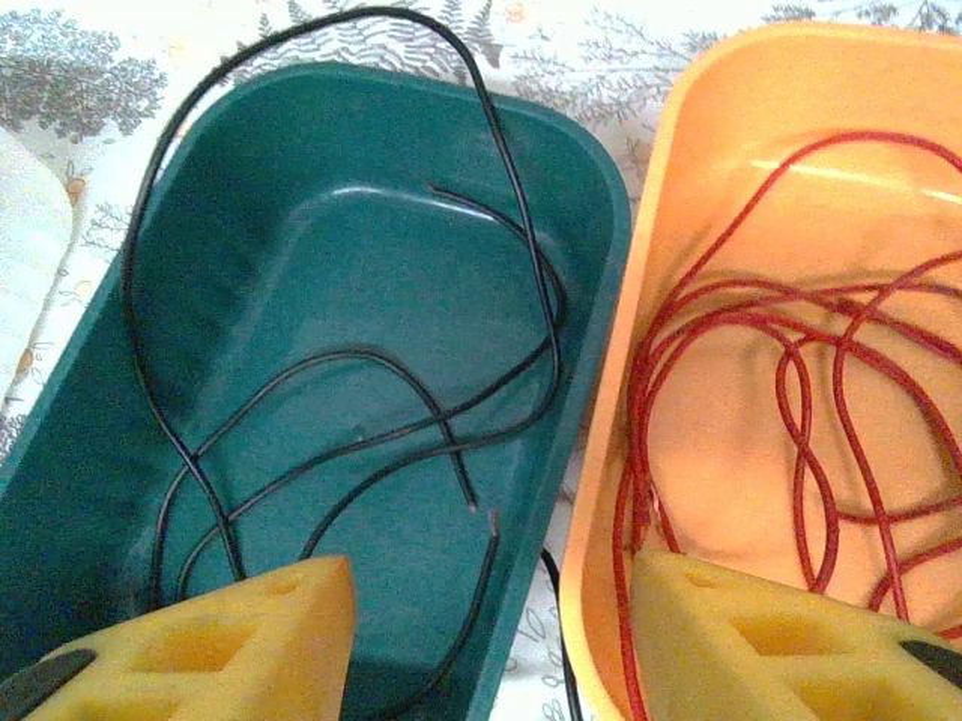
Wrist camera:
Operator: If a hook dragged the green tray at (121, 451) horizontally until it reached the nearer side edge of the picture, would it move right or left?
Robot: Left.
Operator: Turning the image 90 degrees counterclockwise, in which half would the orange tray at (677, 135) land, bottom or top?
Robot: Top.
